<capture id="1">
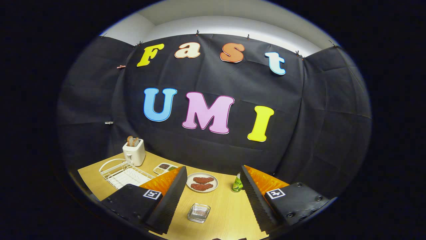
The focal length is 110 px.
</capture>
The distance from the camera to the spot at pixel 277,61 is 0.676 metres.
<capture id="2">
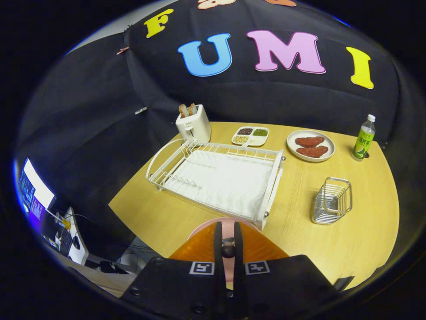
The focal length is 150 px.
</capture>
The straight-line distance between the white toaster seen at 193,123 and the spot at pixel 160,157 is 0.274 metres.
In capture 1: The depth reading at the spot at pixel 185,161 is 0.861 metres.
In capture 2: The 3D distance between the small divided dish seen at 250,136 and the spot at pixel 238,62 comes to 0.457 metres.
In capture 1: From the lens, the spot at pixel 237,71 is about 0.725 metres away.
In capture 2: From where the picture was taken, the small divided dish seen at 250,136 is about 0.638 metres away.
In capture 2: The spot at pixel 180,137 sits 0.822 metres from the camera.
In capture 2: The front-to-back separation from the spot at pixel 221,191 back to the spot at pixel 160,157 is 0.277 metres.
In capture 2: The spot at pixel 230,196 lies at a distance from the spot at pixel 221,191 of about 0.039 metres.
